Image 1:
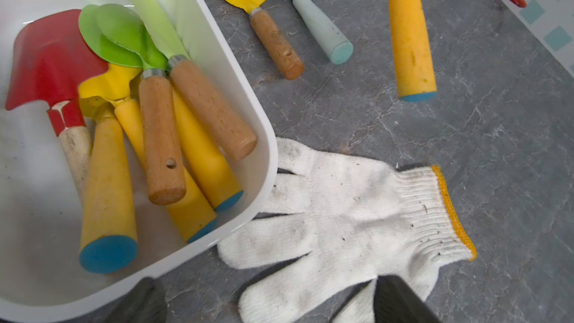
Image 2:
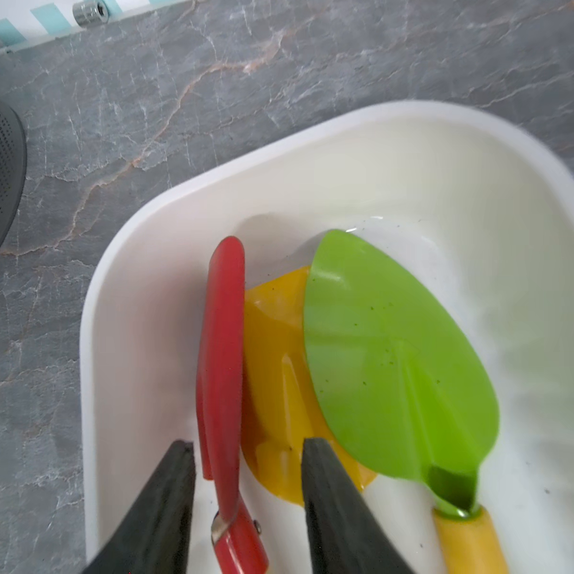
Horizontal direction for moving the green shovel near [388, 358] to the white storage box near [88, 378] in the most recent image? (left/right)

left

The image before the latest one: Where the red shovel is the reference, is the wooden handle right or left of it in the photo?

right

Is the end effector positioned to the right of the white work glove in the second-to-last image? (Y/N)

N.

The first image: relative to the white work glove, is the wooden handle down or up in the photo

up

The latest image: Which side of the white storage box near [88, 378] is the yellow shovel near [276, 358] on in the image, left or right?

right

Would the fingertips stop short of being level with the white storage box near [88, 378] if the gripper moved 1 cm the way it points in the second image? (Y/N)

Y.

